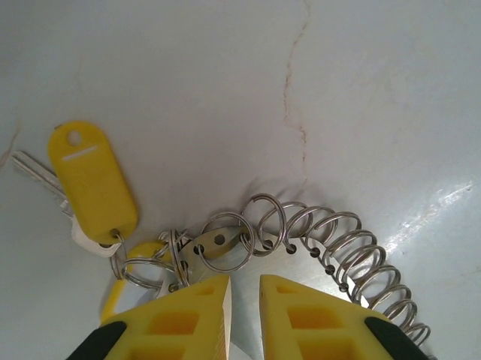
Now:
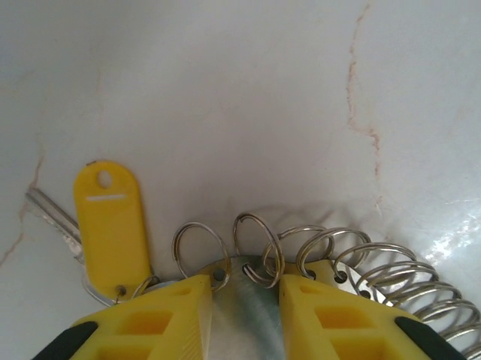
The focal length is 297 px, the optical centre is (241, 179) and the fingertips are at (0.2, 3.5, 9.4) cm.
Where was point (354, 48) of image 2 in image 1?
[290, 64]
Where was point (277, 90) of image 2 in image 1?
[231, 90]
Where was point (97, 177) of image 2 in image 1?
[67, 138]
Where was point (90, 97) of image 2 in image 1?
[71, 78]
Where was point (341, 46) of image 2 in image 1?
[280, 61]
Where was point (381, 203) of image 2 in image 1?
[306, 184]
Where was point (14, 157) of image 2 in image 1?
out of view
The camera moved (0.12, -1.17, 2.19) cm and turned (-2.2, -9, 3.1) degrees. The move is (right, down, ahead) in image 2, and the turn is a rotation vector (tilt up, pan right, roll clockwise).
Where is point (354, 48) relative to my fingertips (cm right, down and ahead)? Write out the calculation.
In image 1: (290, 64)
Lens distortion: small
With the camera's turn undone = (290, 64) rotated by (2.2, 9, -3.1) degrees = (334, 42)
Shift in x = 334 - 354 = -20 px
Pixels from centre = 334 - 241 = 93 px
Depth = (focal length · move right - pixels from centre · move ahead) / shift = (297 · 0.12 - 93 · 2.19) / (-20) = (35.64 - 203.67) / (-20) = -168.03 / (-20) = 8.4 cm
Right of the camera = (x - centre x) · depth / focal length = (354 - 241) · 8.4 / 297 = 3.2 cm
Down from the camera = (y - centre y) · depth / focal length = (48 - 179) · 8.4 / 297 = -3.7 cm
Offset = (right, down, depth) - fingertips = (3.2, -3.7, 8.4) - (0.2, 3.5, 9.4) = (3.0, -7.2, -1.0) cm
Between the fingers? no
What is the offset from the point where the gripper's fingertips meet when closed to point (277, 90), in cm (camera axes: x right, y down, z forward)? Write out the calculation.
In image 1: (231, 90)
Lens distortion: small
With the camera's turn undone = (231, 90) rotated by (2.2, 9, -3.1) degrees = (273, 76)
Shift in y = 76 - 90 = -14 px
Pixels from centre = 76 - 179 = -103 px
Depth = (focal length · move down - pixels from centre · move ahead) / shift = (297 · (-1.17) - (-103) · 2.19) / (-14) = (-347.49 - (-225.57)) / (-14) = -121.92 / (-14) = 8.7 cm
Right of the camera = (x - centre x) · depth / focal length = (277 - 241) · 8.7 / 297 = 1.1 cm
Down from the camera = (y - centre y) · depth / focal length = (90 - 179) · 8.7 / 297 = -2.6 cm
Offset = (right, down, depth) - fingertips = (1.1, -2.6, 8.7) - (0.2, 3.5, 9.4) = (0.9, -6.1, -0.7) cm
Between the fingers? no
